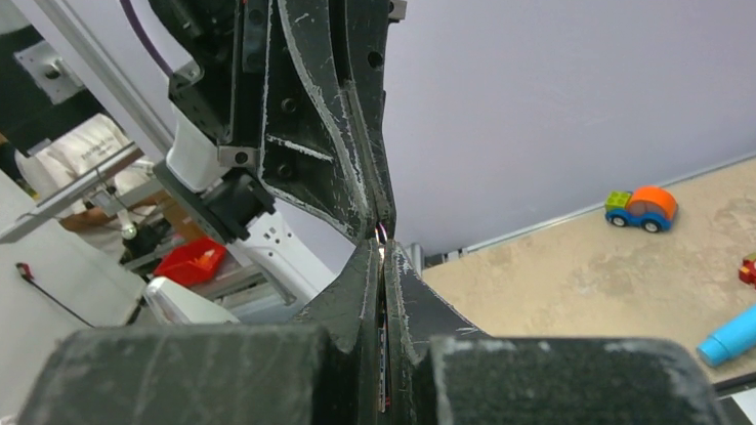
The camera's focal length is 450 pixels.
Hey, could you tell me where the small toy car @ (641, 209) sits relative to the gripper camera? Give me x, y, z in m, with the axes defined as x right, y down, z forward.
(0.392, 0.021, 0.679)
